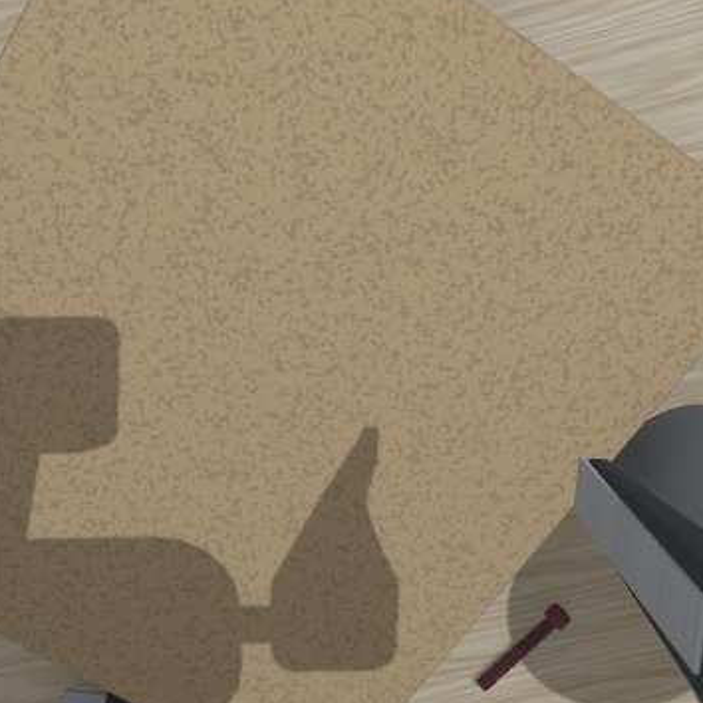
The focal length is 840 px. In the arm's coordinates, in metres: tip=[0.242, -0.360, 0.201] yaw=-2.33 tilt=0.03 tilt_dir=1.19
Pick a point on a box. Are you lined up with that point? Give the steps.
Box: at (267, 314)
Going straight down, the gripper lands at: (270, 306)
Error right in the image: about -0.001 m
Error up in the image: about -0.003 m
Image right, in the arm's axes = (cos(yaw), sin(yaw)) = (cos(-2.33), sin(-2.33)) = (-0.688, -0.725)
Image up, in the arm's axes = (-sin(yaw), cos(yaw)) = (0.725, -0.688)
Move = error right * image right + error up * image up = -0.001 * (-0.688, -0.725) + (-0.003) * (0.725, -0.688) = (-0.001, 0.003) m
Goal = tip + move = (0.242, -0.360) + (-0.001, 0.003) = (0.241, -0.357) m
Length of the move = sqrt((-0.001)^2 + 0.003^2) = 0.003 m
Lined up (within 0.02 m)? 0.003 < 0.02, so yes
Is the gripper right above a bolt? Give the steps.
Bolt: at (525, 646)
Going straight down, the gripper lands at: (270, 306)
Error right in the image: about 0.084 m
Error up in the image: about -0.129 m
Image right, in the arm's axes = (cos(yaw), sin(yaw)) = (cos(-2.33), sin(-2.33)) = (-0.688, -0.725)
Image up, in the arm's axes = (-sin(yaw), cos(yaw)) = (0.725, -0.688)
Move = error right * image right + error up * image up = 0.084 * (-0.688, -0.725) + (-0.129) * (0.725, -0.688) = (-0.151, 0.028) m
Goal = tip + move = (0.242, -0.360) + (-0.151, 0.028) = (0.091, -0.332) m
Length of the move = sqrt((-0.151)^2 + 0.028^2) = 0.154 m
Lined up (within 0.02 m)? 0.154 >= 0.02, so no
